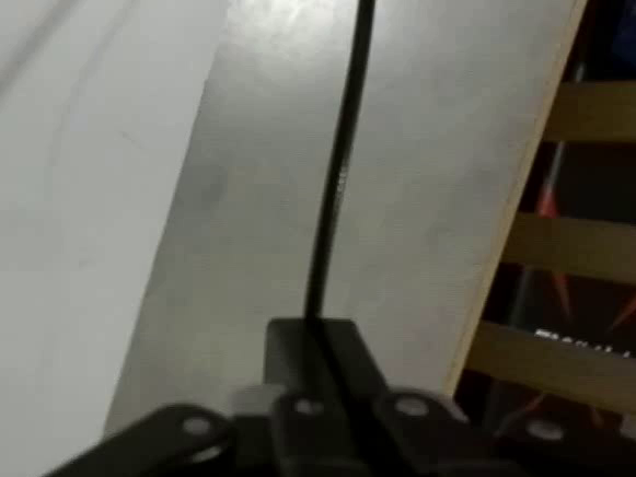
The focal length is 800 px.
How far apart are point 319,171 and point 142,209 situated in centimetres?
6.6

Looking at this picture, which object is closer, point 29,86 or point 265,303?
point 29,86

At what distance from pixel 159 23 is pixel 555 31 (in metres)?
0.169

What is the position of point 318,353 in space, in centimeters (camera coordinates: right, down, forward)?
(0.0, 2.1, 15.0)

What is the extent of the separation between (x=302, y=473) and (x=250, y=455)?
22mm

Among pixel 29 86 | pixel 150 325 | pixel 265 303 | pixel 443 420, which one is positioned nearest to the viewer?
pixel 443 420

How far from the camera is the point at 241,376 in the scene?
0.874 feet

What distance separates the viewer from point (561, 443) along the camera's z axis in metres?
0.123

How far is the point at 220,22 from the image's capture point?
0.238 metres

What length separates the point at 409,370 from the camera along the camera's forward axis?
0.315m

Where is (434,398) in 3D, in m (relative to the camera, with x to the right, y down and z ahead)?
(0.018, 0.026, 0.134)

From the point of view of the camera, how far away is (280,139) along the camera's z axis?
0.260 meters

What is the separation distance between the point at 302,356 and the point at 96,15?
0.389ft

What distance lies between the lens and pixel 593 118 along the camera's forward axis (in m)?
0.407

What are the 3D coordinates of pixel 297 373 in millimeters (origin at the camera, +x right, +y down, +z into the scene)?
(-4, 24, 145)

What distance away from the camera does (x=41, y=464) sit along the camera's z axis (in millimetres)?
224

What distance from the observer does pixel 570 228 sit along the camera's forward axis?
412 millimetres

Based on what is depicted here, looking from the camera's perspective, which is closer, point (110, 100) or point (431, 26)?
point (110, 100)

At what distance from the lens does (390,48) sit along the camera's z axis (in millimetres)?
282

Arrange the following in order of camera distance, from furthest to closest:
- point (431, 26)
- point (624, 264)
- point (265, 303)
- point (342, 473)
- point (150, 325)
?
point (624, 264) > point (431, 26) > point (265, 303) > point (150, 325) > point (342, 473)

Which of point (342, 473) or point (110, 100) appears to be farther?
point (110, 100)

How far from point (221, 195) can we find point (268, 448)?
137 mm

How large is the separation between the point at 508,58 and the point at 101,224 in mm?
171
